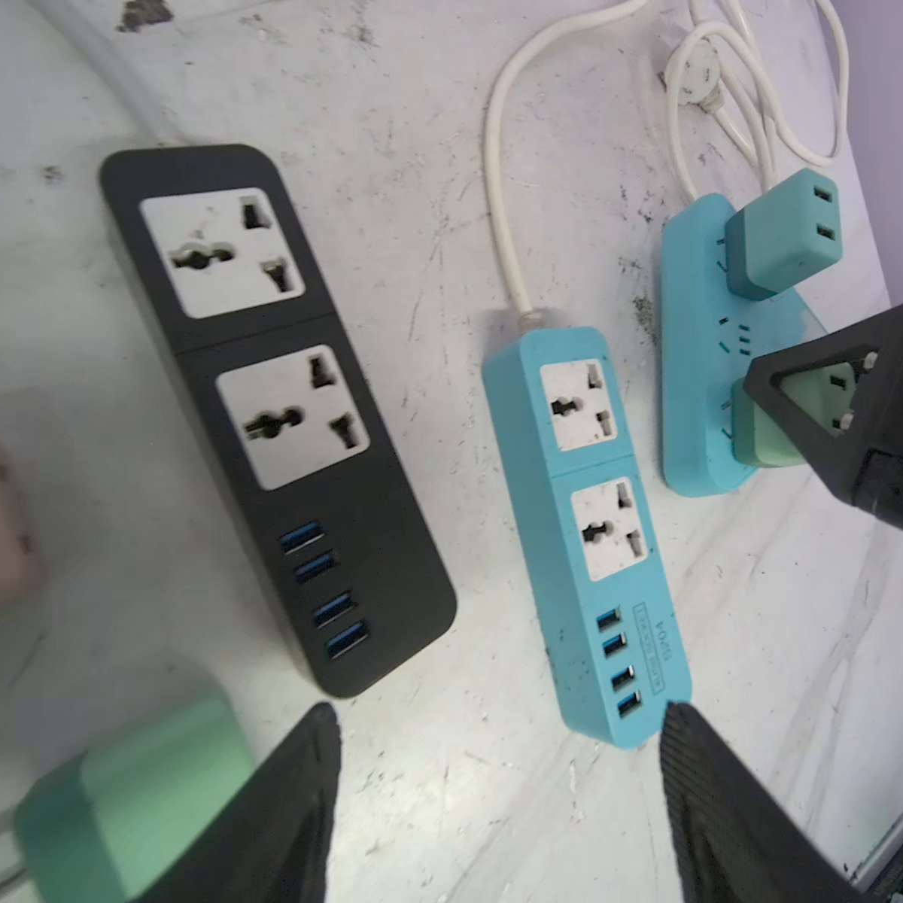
1. After turning the image 90 degrees counterclockwise, is the socket strip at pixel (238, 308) below or above the teal socket block at pixel (785, 233)?
(A) below
(B) above
(A)
2. Which way should a wrist camera swing, left or right, to re-center its view from the socket strip to the teal socket block at pixel (785, 233)?
(A) left
(B) right
(B)
